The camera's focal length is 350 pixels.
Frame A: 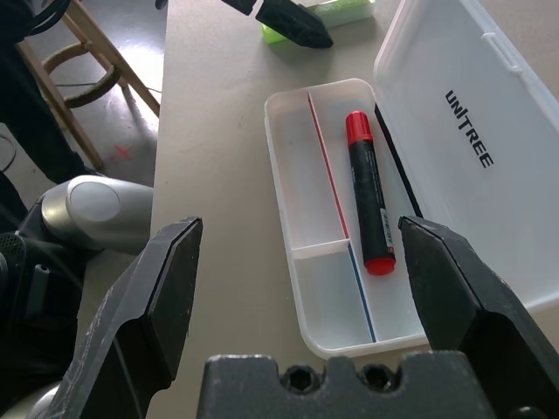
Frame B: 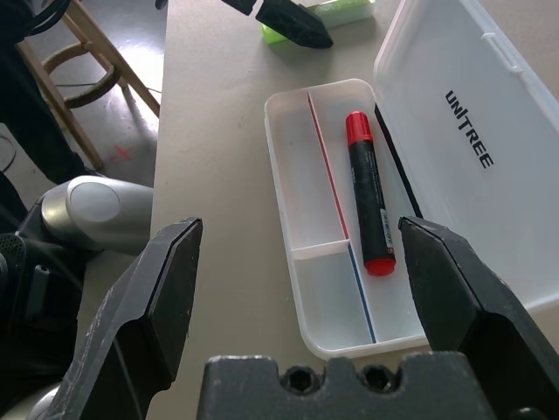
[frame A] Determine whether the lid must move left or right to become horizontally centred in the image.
left
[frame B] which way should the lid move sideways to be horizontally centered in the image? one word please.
left
